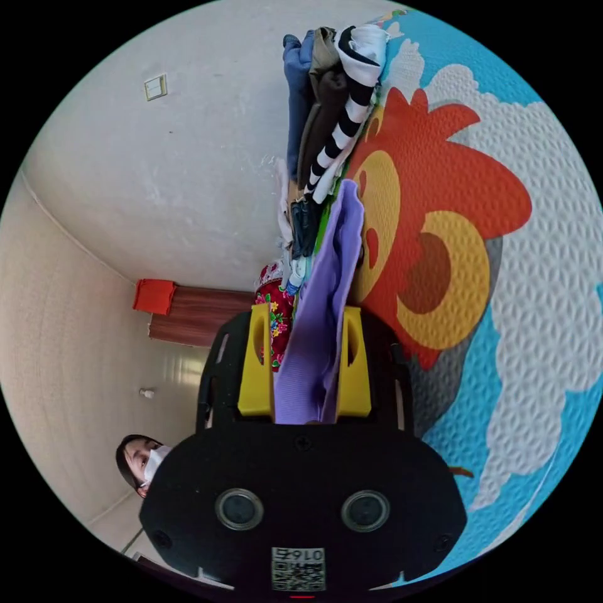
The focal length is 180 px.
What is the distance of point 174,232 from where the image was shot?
3.928ft

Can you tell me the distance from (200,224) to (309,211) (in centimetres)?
99.9

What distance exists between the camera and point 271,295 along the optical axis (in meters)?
1.486

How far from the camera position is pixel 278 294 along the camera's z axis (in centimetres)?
144.8

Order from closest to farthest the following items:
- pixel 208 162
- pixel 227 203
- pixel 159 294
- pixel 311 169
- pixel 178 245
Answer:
pixel 311 169 → pixel 208 162 → pixel 227 203 → pixel 178 245 → pixel 159 294

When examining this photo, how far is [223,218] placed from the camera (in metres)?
1.097

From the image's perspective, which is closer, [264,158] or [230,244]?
[264,158]

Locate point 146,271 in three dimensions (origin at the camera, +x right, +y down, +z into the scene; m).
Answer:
(-2.060, -0.475, 1.818)

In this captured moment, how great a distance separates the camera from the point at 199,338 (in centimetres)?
207.2

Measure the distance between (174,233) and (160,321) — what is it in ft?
4.815

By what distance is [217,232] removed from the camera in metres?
1.239

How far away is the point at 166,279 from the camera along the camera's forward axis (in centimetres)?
204.2

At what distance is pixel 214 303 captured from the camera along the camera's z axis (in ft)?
7.219

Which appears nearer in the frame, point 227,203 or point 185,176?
point 185,176

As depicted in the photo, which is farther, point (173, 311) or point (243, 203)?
point (173, 311)

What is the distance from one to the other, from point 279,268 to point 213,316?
1.229m

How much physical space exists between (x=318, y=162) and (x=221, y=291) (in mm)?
2225

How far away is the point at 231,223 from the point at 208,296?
4.466 feet

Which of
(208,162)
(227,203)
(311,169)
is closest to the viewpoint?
(311,169)

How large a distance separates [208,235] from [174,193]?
0.468 metres

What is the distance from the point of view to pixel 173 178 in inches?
28.30

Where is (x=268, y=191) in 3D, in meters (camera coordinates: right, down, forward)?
(-0.182, -0.673, 0.898)

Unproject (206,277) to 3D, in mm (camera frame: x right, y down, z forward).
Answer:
(-1145, -360, 2003)
